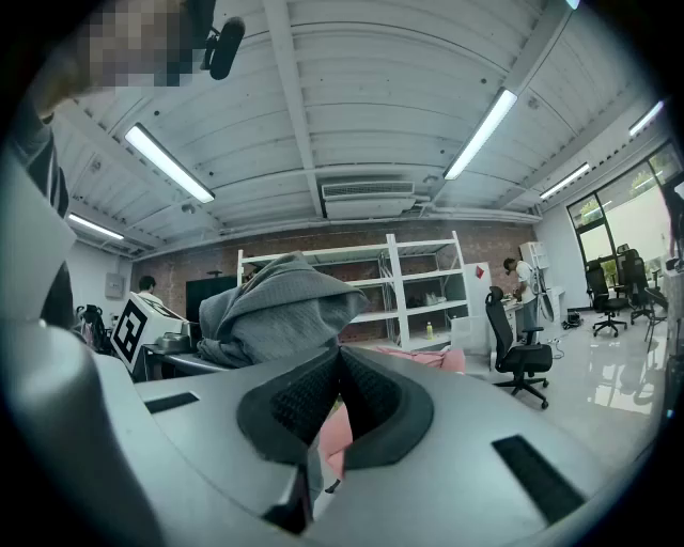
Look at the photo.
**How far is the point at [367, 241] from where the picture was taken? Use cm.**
269.9 centimeters

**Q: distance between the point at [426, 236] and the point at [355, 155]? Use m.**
1.901 meters

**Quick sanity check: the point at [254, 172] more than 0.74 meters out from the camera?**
Yes

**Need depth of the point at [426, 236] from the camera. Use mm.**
2748 millimeters

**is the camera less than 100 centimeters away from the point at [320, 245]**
No

